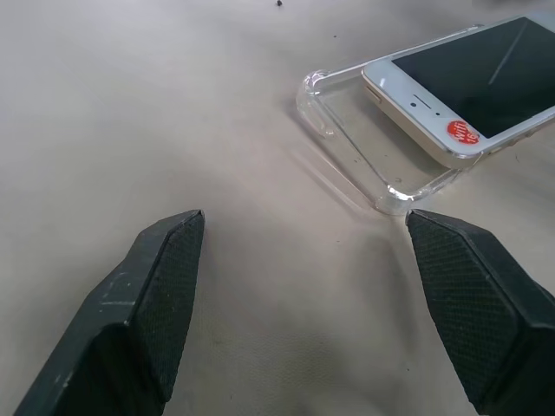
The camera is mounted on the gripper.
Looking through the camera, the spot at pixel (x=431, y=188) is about 122 mm away.
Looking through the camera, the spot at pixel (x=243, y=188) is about 116 mm away.
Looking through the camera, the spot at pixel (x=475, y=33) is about 156 mm away.
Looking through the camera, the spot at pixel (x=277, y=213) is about 112 mm away.
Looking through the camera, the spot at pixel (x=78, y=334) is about 54 mm away.
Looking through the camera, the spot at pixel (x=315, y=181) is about 121 mm away.
